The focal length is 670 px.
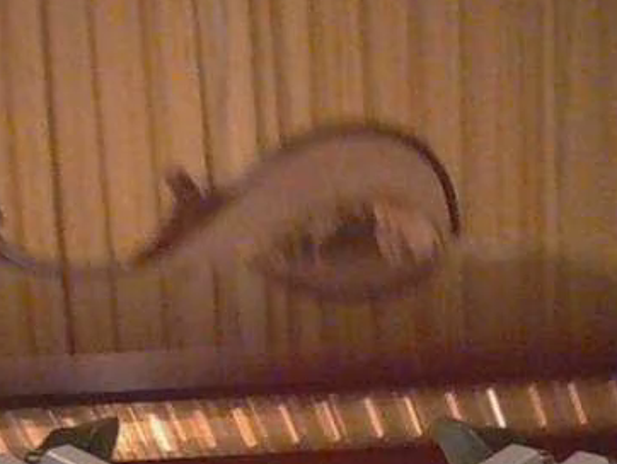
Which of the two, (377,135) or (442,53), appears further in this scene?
(442,53)

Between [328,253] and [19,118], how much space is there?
1.38 m

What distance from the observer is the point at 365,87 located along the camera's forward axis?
2.53 meters

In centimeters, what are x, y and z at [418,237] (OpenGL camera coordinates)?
(27.5, -1.8, -172.7)

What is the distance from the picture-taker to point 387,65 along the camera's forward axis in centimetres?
253.3

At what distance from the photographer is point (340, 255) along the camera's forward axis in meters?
1.70

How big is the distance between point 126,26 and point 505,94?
1411 mm

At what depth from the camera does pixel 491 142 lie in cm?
259.2

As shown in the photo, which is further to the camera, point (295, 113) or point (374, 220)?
point (295, 113)

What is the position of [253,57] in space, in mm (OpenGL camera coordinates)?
(-205, 632, -2458)

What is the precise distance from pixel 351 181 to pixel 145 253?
0.64 meters

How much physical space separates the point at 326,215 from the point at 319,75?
93.6cm

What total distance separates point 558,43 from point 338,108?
0.84 meters

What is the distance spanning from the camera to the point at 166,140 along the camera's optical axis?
2445 mm

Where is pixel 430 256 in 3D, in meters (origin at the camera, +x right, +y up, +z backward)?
(0.297, -0.064, -1.681)

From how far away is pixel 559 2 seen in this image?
2584 millimetres

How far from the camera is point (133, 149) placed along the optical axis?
2436 millimetres

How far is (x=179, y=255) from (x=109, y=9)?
3.413ft

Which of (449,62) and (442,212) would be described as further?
(449,62)

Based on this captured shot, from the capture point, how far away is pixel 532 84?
8.501 ft

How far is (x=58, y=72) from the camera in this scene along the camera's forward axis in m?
2.38
